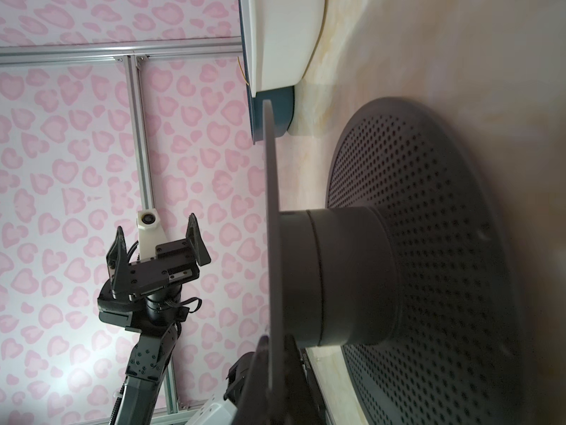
The point at (470, 95) and the point at (110, 400): distance?
1: 73 cm
2: 106 cm
2
The point at (190, 277) and the point at (12, 173): distance?
1: 45 cm
2: 121 cm
3: 74 cm
4: 198 cm
3
The point at (107, 205) and the point at (15, 198): distance?
1: 10 cm
2: 26 cm
3: 7 cm
4: 16 cm
2
Range to the point at (15, 198)?
1: 40 cm
2: 67 cm
2
At what distance from the camera does the point at (12, 173) appear?
1: 17 cm
2: 34 cm
3: 134 cm
4: 67 cm
4
I'm checking: the point at (190, 277) further than 48 cm from the camera?
1: No
2: Yes
1
ok so the point at (470, 95) and the point at (107, 205), which one is further away from the camera in this shot
1: the point at (107, 205)
2: the point at (470, 95)
1
